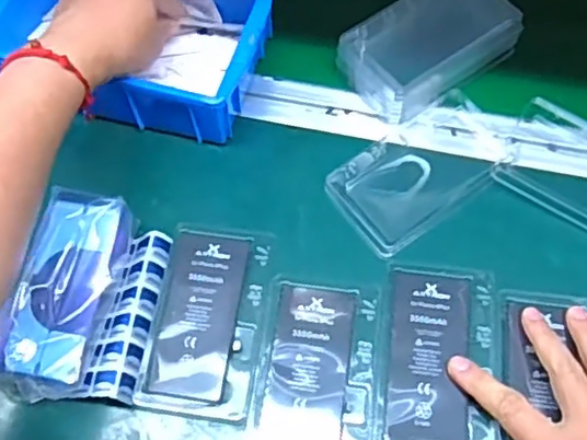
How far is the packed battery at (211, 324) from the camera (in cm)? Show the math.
Endpoints: (215, 230), (186, 416)
Physical span ≈ 12.6 cm
Span in the image = √((215 - 186)² + (416 - 230)²) = 188 px
Focal length ≈ 690 px
Distance = focal length · physical span / span in the image = 690 · 12.6 / 188 = 46.2 cm
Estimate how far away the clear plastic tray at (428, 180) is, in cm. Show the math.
Endpoints: (345, 218), (484, 113)
Physical span ≈ 12.8 cm
Span in the image = √((484 - 345)² + (218 - 113)²) = 174 px
Distance = focal length · physical span / span in the image = 690 · 12.8 / 174 = 50.8 cm
